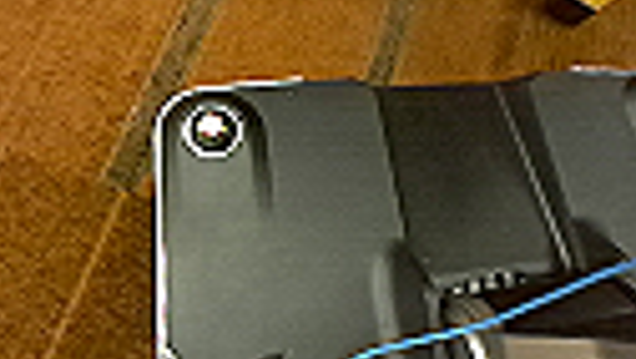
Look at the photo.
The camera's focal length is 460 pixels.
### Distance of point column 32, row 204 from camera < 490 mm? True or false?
False.

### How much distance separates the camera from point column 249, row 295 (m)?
About 0.410 m from the camera.

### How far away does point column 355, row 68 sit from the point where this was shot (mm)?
The depth is 804 mm.

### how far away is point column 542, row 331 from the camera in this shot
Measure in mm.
311 mm from the camera.

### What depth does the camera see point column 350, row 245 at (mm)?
Point column 350, row 245 sits about 428 mm away.

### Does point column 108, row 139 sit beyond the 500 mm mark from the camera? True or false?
True.

